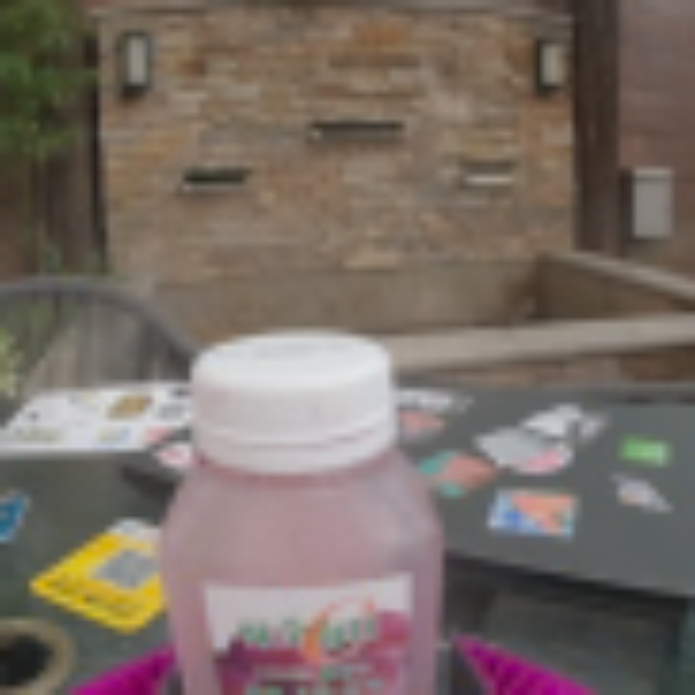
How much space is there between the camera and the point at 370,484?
12.6 centimetres

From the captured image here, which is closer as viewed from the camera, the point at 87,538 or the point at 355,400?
the point at 355,400

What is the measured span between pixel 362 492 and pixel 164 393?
53.5 cm

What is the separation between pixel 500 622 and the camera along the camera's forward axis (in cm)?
28.3

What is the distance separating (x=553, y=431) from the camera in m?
0.423

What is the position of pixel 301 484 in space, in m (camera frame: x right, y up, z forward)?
(-0.008, -0.025, 0.121)

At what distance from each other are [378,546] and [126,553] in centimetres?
27.2

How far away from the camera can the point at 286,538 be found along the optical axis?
11.8cm

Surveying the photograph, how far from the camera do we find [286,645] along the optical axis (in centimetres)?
11.7

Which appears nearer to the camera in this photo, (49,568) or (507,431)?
(49,568)

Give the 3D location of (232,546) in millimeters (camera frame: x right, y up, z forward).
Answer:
(-21, -36, 117)

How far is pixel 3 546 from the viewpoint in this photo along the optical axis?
349 millimetres

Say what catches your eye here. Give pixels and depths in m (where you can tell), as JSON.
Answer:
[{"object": "brick wall", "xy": [316, 110]}, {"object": "plastic bottle", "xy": [301, 652], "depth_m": 0.118}]

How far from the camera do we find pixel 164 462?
0.413 m

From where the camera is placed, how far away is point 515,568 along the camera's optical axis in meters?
0.294

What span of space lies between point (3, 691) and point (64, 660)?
3.3 centimetres

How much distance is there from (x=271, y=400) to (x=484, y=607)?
225 millimetres
